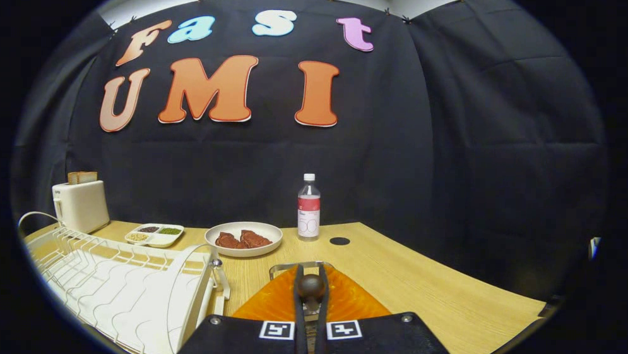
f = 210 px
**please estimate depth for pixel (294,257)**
around 39.4 centimetres

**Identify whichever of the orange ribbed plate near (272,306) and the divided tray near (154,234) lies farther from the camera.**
the divided tray

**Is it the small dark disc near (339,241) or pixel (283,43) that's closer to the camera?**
the small dark disc near (339,241)

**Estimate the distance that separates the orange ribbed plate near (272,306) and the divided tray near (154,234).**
around 49.2 centimetres

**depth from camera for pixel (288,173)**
around 66.1 centimetres

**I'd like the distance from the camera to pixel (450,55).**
around 63.1 centimetres

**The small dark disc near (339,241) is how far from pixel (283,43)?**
around 80.7 centimetres

